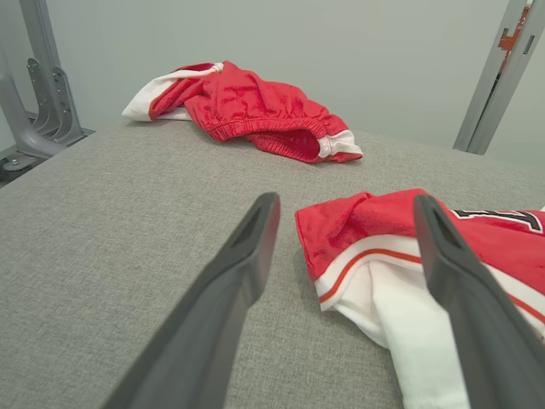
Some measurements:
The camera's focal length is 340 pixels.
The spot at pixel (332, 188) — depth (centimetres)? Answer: approx. 30.8 centimetres
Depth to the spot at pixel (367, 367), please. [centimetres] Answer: approx. 18.3 centimetres
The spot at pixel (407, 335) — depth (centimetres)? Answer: approx. 17.0 centimetres
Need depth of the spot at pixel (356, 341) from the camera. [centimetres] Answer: approx. 19.4 centimetres
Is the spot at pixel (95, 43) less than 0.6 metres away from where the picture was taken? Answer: no
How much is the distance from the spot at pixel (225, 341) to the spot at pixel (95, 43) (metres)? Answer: approx. 0.935 metres
